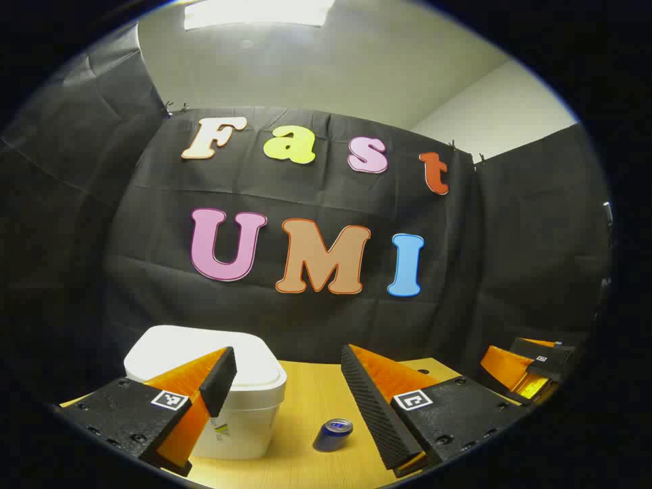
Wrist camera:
In this photo, of the wooden table at 313,394 and the spot at pixel 308,191, the more distant one is the spot at pixel 308,191.
In this photo, of the white desktop bin at 238,396 and the spot at pixel 314,259, the more distant one is the spot at pixel 314,259.
In this photo, of the spot at pixel 252,316 and the spot at pixel 170,337, the more distant one is the spot at pixel 252,316.
In this photo, of the spot at pixel 377,327 and the spot at pixel 397,385, the more distant one is the spot at pixel 377,327.
The estimated depth of the spot at pixel 238,87 from the camera is 135.1 centimetres.
